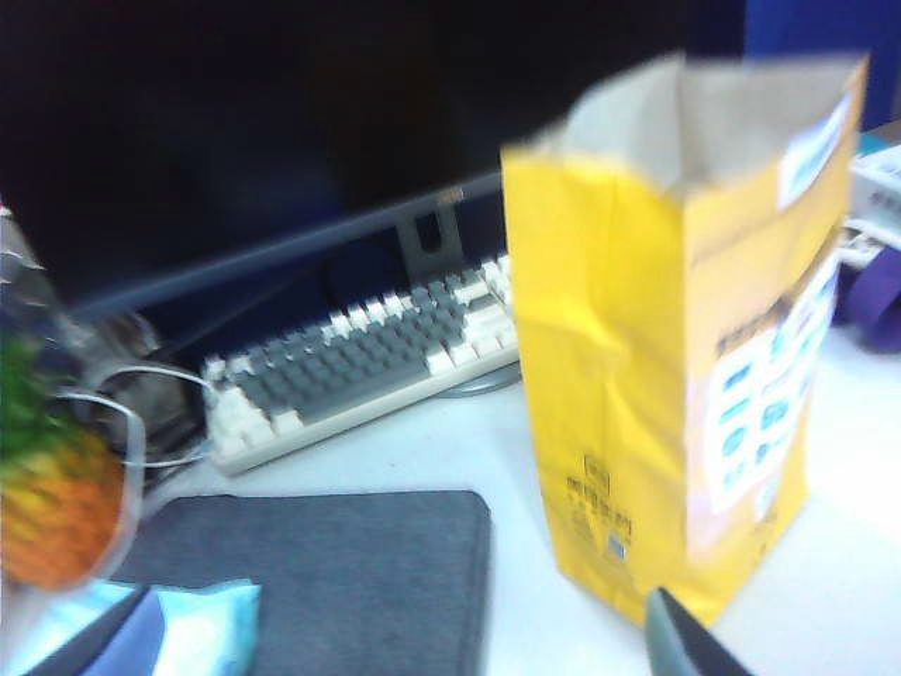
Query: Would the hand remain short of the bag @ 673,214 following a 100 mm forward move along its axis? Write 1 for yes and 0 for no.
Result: 1
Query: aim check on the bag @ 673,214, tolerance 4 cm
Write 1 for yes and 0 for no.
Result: 0
